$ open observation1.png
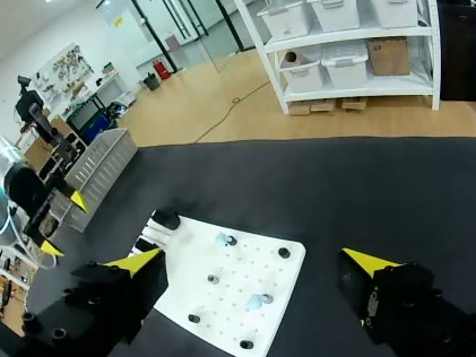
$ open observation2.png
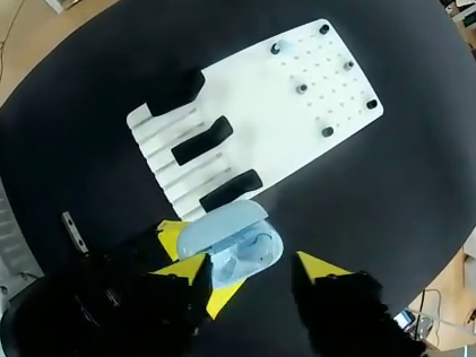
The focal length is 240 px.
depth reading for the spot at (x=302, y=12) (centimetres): 26.5
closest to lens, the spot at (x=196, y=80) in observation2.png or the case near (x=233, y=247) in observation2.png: case near (x=233, y=247) in observation2.png
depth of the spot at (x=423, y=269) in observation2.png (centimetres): 29.4
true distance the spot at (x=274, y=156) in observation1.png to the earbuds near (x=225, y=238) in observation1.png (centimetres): 16.7
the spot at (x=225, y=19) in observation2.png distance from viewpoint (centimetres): 26.2
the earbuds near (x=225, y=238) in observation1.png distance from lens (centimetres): 33.1
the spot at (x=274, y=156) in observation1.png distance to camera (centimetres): 41.0
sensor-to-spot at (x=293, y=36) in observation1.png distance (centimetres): 128.2
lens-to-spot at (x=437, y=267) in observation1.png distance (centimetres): 17.7
